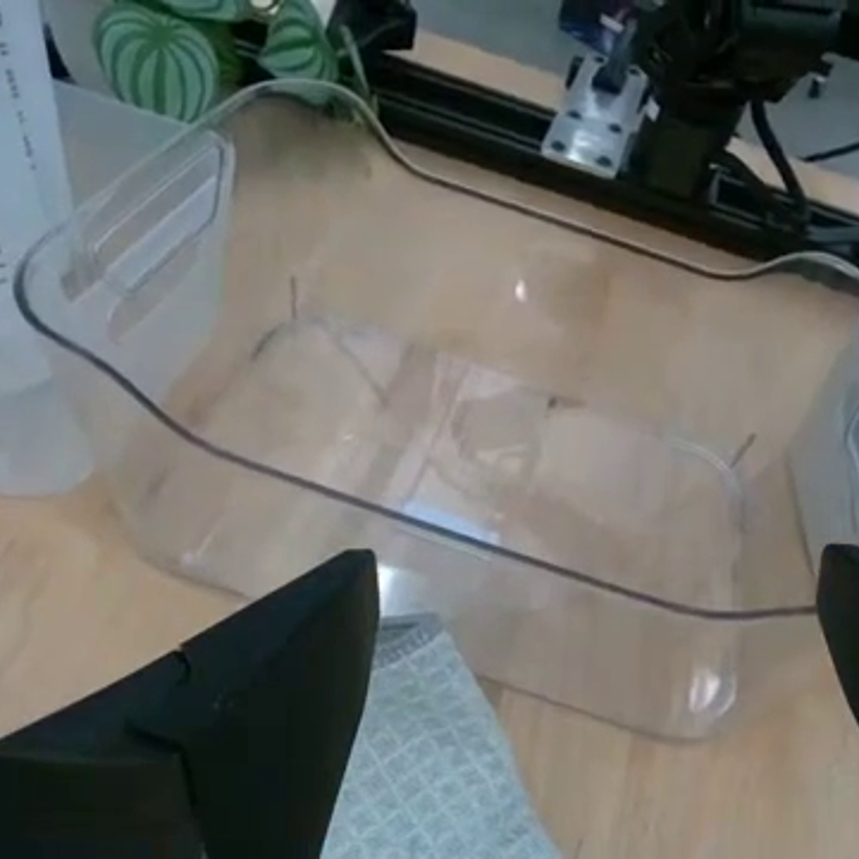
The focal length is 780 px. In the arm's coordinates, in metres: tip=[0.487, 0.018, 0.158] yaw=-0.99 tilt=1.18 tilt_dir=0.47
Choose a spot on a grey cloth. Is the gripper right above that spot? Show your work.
Grey cloth: pixel (433, 802)
Spot straight below the gripper: below the picture
Error right in the picture ≈ -0.001 m
Error up in the picture ≈ 0.019 m
Picture right, in the arm's axes = (cos(yaw), sin(yaw)) = (cos(-0.99), sin(-0.99)) = (0.549, -0.836)
Picture up, in the arm's axes = (-sin(yaw), cos(yaw)) = (0.836, 0.549)
Move = error right × picture right + error up × picture up = -0.001 × (0.549, -0.836) + 0.019 × (0.836, 0.549) = (0.015, 0.011) m
Target = tip + move = (0.487, 0.018) + (0.015, 0.011) = (0.502, 0.029) m
Length of the move = √(0.015² + 0.011²) = 0.019 m
Lined up (within 0.02 m)? 0.019 < 0.02, so yes
